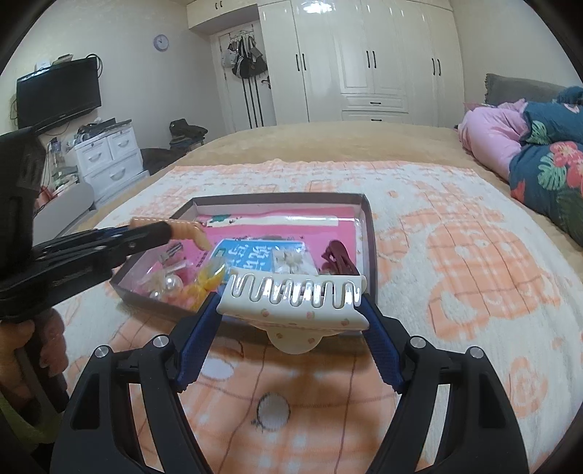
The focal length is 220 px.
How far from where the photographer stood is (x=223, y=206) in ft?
1.23

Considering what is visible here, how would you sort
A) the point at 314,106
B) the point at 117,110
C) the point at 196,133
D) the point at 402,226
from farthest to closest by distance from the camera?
the point at 314,106 → the point at 196,133 → the point at 117,110 → the point at 402,226

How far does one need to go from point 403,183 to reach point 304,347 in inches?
16.04

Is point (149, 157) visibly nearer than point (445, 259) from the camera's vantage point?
No

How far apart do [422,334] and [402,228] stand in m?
0.17

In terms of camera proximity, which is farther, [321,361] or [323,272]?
[323,272]

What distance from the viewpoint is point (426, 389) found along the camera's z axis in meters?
0.05

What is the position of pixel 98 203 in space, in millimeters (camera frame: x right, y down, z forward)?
(-1237, -238, 1048)

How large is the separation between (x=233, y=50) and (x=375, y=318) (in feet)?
11.73

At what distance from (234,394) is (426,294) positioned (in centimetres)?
19.9

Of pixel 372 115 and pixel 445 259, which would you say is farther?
pixel 372 115

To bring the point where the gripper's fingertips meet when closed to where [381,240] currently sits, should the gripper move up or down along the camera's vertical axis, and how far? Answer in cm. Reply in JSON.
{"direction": "up", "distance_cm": 3.6}

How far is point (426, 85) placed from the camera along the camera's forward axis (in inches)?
67.41

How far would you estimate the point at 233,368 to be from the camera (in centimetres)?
16.1

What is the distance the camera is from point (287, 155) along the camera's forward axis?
0.68 metres

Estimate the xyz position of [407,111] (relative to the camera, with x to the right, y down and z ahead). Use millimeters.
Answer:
(1340, -1462, 1975)

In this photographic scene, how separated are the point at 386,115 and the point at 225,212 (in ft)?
8.17

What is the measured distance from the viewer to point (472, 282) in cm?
18.5

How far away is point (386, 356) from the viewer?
0.234ft

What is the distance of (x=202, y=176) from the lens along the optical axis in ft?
2.01

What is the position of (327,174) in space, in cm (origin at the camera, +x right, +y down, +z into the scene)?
(8.2, -14.1, 46.6)

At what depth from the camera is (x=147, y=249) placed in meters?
0.14

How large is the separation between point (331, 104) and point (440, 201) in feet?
7.74

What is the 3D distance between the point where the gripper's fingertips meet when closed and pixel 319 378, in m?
0.08

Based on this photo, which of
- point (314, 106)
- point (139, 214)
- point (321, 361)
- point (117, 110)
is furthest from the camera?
point (314, 106)

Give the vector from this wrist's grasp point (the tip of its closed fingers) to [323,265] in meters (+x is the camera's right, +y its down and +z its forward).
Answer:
(0.037, -0.008, 0.115)

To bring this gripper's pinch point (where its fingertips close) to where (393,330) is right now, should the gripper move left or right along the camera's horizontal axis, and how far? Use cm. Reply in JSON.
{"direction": "right", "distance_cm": 4.1}
